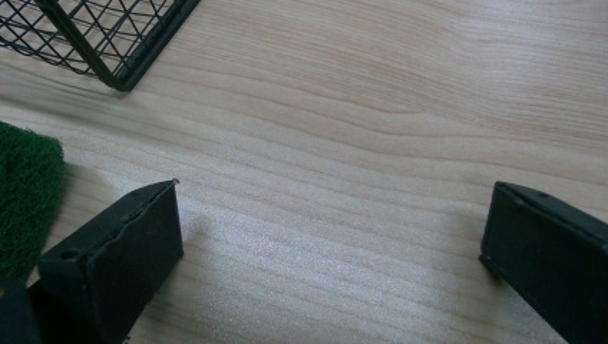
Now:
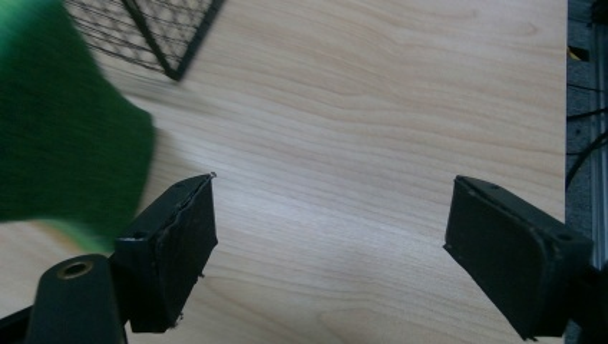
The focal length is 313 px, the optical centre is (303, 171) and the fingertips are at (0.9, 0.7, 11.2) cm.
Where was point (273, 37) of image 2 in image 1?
[275, 32]
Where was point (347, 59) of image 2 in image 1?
[391, 60]
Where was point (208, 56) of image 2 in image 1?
[175, 57]
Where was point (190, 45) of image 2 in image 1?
[148, 41]
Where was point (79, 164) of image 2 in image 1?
out of view
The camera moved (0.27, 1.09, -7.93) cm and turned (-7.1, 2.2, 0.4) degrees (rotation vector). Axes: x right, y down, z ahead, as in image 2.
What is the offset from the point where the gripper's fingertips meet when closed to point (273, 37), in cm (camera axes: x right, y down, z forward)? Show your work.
Match in image 1: (275, 32)
Lens distortion: small
Without the rotation = (275, 32) rotated by (7.1, -2.2, -0.4) degrees = (259, -18)
Parallax in y = -18 - 37 = -55 px
Pixels from centre = -18 - 171 = -189 px
Depth = (focal length * move down - pixels from centre * move ahead) / parallax = (313 * 1.09 - (-189) * (-7.93)) / (-55) = (341.17 - 1498.77) / (-55) = -1157.6 / (-55) = 21.0 cm
Right of the camera = (x - centre x) * depth / focal length = (273 - 303) * 21.0 / 313 = -2.0 cm
Down from the camera = (y - centre y) * depth / focal length = (37 - 171) * 21.0 / 313 = -9.0 cm
From the fingertips = (right, down, depth) - fingertips = (-2.0, -9.0, 21.0) - (0.9, 0.7, 11.2) = (-2.9, -9.7, 9.8) cm
Between the fingers? no
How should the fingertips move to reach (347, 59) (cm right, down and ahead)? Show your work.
Match in image 1: (391, 60)
Lens distortion: small
Without the rotation = (391, 60) rotated by (7.1, -2.2, -0.4) degrees = (382, 15)
Parallax in y = 15 - 59 = -44 px
Pixels from centre = 15 - 171 = -156 px
Depth = (focal length * move down - pixels from centre * move ahead) / parallax = (313 * 1.09 - (-156) * (-7.93)) / (-44) = (341.17 - 1237.08) / (-44) = -895.91 / (-44) = 20.4 cm
Right of the camera = (x - centre x) * depth / focal length = (347 - 303) * 20.4 / 313 = 2.9 cm
Down from the camera = (y - centre y) * depth / focal length = (59 - 171) * 20.4 / 313 = -7.3 cm
From the fingertips = (right, down, depth) - fingertips = (2.9, -7.3, 20.4) - (0.9, 0.7, 11.2) = (2.0, -8.0, 9.2) cm
Between the fingers? no
